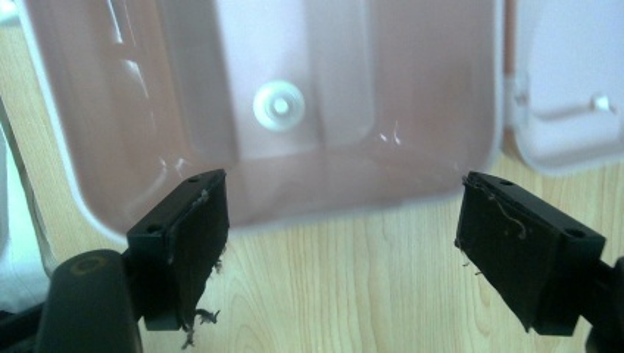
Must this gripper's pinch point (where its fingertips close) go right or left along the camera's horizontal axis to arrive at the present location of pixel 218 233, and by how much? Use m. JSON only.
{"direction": "left", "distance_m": 0.035}

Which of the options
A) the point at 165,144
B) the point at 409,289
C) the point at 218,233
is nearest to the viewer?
the point at 218,233

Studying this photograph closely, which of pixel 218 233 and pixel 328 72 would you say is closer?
pixel 218 233

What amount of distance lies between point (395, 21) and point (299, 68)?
2.82 inches

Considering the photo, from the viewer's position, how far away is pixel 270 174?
9.22 inches

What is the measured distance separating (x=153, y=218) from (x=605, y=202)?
0.376 meters

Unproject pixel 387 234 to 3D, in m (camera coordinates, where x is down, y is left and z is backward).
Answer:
(0.049, -0.064, -0.270)

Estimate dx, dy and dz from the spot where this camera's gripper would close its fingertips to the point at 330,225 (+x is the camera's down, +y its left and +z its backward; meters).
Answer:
(0.034, -0.007, -0.149)

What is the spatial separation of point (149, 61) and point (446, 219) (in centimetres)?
25.8

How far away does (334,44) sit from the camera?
22.8cm

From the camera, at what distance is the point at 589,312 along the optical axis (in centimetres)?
6.7

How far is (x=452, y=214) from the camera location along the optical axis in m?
0.273

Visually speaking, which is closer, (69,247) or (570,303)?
(570,303)

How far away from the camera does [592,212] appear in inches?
11.48

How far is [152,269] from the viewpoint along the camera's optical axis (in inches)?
2.60

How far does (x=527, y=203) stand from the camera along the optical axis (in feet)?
0.252

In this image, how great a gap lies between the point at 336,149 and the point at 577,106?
20.7cm

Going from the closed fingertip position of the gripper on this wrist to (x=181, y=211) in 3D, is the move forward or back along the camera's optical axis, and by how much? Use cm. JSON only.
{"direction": "back", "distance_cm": 4.0}

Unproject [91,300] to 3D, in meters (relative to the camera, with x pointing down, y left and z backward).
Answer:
(0.021, 0.037, -0.053)

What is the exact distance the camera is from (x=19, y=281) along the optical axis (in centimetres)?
27.6

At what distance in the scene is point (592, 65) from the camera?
25.8 centimetres

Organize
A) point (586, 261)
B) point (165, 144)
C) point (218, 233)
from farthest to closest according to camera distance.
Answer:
point (165, 144)
point (218, 233)
point (586, 261)

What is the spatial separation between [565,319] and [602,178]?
298 millimetres

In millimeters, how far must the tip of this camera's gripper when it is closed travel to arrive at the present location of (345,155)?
135

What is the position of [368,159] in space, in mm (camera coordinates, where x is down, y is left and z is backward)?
(-12, -42, -233)

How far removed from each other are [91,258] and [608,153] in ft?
1.231

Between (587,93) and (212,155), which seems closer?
(212,155)
